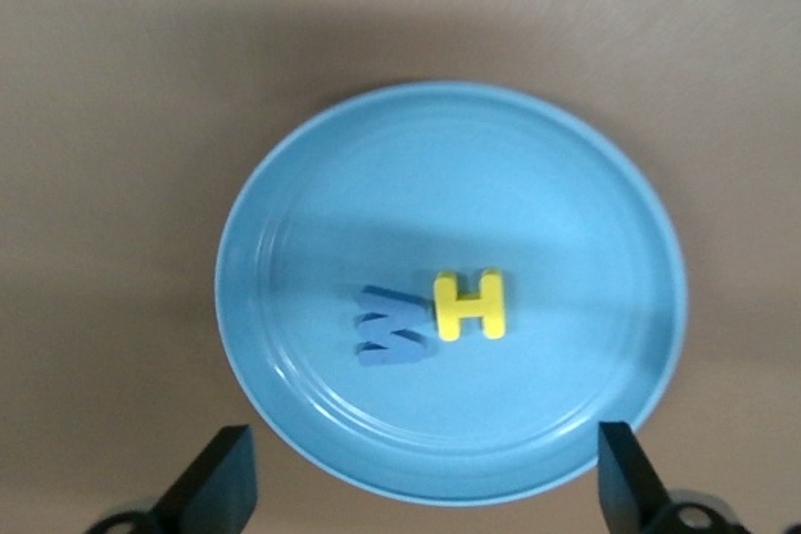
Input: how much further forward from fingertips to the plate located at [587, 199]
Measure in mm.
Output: 90 mm.
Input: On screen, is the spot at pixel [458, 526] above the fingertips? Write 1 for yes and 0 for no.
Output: 0.
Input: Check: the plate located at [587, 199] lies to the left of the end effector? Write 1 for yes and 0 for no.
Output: 0
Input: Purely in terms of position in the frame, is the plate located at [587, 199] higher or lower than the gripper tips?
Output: Higher.
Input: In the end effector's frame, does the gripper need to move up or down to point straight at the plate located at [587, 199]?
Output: Up.
